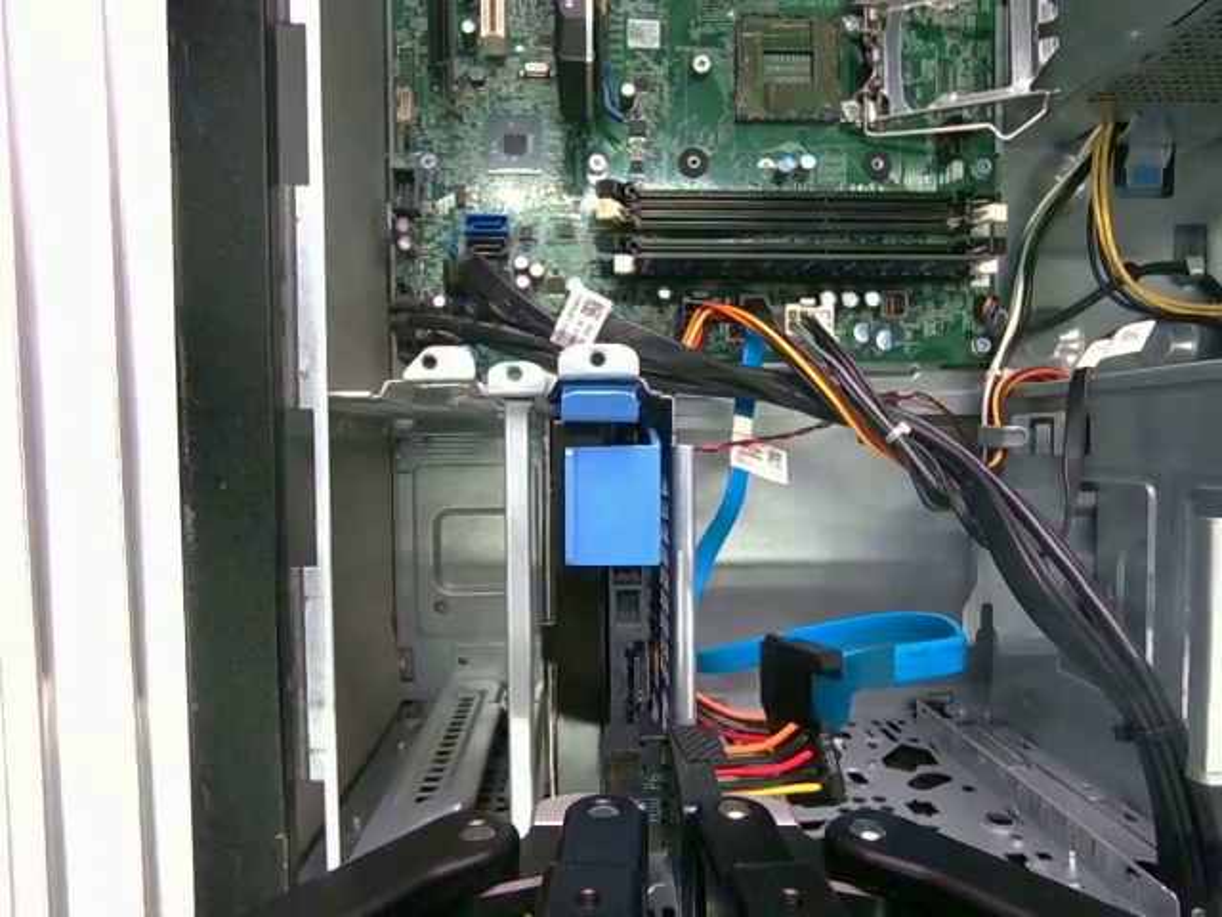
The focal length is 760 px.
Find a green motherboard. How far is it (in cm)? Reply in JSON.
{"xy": [718, 94], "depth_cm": 30.4}
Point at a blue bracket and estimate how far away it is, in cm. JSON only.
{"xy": [888, 648], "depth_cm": 19.3}
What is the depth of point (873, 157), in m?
0.31
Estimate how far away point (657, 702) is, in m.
0.18
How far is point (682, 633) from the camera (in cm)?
17.8
